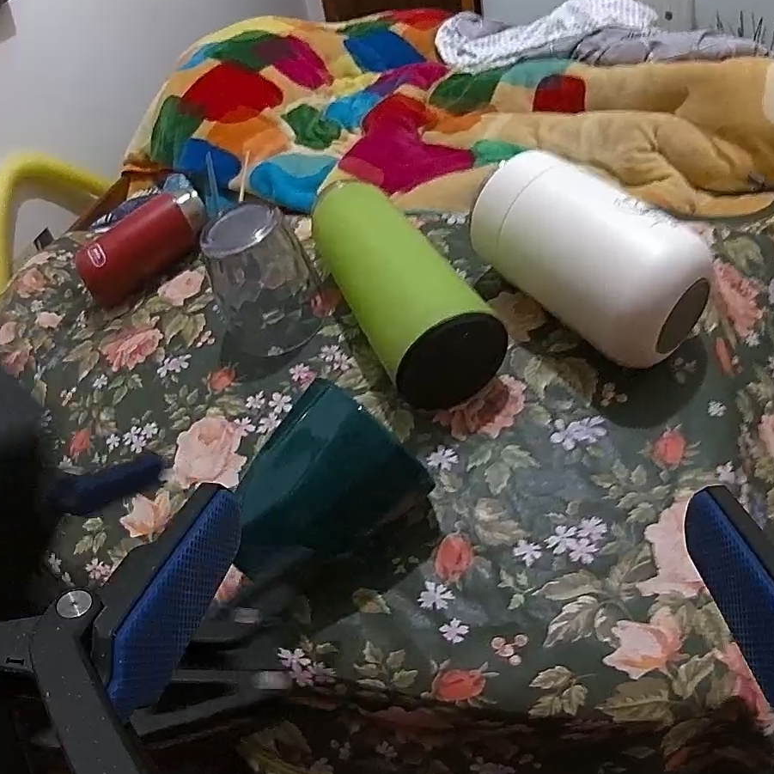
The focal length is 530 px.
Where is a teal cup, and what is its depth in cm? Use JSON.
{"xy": [329, 472], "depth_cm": 19.8}
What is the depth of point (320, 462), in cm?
19.8
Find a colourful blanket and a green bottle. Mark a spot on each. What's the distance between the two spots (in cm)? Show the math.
Colourful blanket: at (475, 119), depth ≈ 71.3 cm
Green bottle: at (406, 291), depth ≈ 27.0 cm
Difference in the image plane ≈ 29.6 cm
Depth difference = 71.3 − 27.0 = 44.3 cm
Distance = √(difference in the image plane² + depth difference²) = √(29.6² + 44.3²) = 53.3 cm
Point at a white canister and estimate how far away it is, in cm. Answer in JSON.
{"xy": [595, 265], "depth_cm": 25.7}
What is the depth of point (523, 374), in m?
0.303
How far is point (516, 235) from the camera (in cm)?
29.2
